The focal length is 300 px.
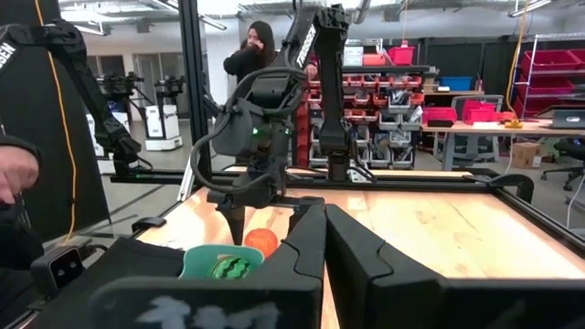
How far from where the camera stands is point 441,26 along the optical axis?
14.101ft

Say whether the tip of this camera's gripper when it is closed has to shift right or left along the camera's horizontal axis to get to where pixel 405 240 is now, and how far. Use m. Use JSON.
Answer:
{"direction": "right", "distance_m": 0.179}

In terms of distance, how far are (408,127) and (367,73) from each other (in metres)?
0.48

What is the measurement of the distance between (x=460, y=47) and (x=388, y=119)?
2421mm

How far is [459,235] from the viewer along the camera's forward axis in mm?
511

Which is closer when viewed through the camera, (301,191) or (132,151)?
(301,191)

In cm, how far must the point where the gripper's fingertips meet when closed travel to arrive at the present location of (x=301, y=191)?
62.7

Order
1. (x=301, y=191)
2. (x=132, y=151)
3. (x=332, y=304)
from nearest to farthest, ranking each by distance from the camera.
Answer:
(x=332, y=304) < (x=301, y=191) < (x=132, y=151)

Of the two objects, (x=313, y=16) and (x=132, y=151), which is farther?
(x=132, y=151)

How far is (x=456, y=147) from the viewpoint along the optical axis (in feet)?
9.31

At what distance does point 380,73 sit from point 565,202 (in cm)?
211.2

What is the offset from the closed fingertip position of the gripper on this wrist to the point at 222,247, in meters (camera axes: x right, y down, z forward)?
(-0.100, 0.084, 0.267)

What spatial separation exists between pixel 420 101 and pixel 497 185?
159.5 cm

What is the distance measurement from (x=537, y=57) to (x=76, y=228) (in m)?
5.01

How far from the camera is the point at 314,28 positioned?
56.4 cm

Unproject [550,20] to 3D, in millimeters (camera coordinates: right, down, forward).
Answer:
(3455, -1961, 3945)

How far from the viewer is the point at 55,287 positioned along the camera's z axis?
36.1 centimetres

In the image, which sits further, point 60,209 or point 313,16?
point 60,209

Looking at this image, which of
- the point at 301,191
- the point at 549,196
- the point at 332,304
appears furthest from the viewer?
the point at 549,196

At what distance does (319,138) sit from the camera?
740 mm

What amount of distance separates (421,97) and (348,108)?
1.722 feet

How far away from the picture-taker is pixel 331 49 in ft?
2.05

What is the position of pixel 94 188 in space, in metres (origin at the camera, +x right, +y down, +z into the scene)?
(-1.585, 0.176, 2.345)

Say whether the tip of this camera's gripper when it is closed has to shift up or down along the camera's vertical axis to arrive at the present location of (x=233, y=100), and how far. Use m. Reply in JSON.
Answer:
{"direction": "up", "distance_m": 0.107}

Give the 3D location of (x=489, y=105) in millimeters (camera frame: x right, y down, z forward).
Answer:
(1564, -487, 2341)

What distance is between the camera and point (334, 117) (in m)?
0.69

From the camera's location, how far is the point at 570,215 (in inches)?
92.66
